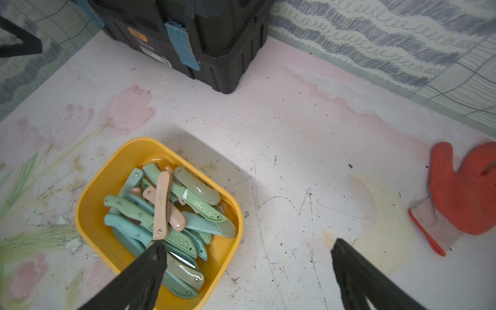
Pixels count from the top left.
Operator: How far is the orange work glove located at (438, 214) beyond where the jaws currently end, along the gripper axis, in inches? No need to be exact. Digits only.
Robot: 6
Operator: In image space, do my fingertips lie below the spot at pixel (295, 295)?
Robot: no
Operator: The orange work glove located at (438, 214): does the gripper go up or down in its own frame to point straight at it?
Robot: down
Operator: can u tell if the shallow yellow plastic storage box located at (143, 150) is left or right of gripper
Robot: left
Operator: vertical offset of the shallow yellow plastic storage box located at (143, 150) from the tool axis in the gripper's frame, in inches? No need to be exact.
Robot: down 2
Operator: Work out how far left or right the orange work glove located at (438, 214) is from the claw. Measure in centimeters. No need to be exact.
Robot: right 31
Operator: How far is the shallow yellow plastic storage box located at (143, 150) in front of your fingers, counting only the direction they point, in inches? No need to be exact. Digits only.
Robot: 9
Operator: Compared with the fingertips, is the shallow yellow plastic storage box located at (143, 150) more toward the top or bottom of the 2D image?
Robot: top
